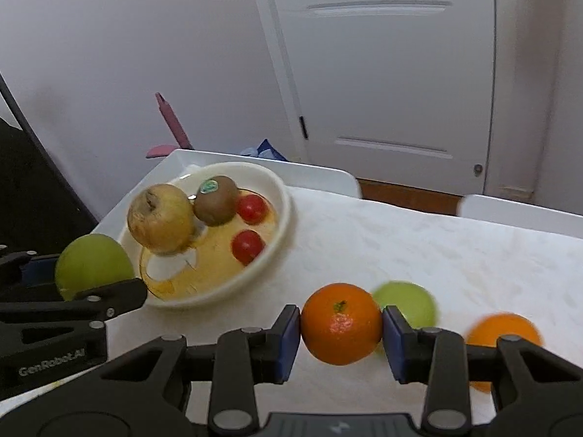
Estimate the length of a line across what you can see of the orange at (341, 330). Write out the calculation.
Real size ≈ 3.1 cm
Edge pixels: (338, 283), (344, 364)
Apparent size = sqrt((344 - 338)^2 + (364 - 283)^2) = 81 px
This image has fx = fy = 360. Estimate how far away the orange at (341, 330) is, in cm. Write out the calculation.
Depth = focal length * real size / apparent size = 360 * 3.1 / 81 = 13.8 cm
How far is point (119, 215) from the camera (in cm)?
39.1
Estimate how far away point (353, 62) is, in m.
1.164
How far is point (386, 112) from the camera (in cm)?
126.0
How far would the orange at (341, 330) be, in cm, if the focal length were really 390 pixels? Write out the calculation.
Depth = focal length * real size / apparent size = 390 * 3.1 / 81 = 14.9 cm
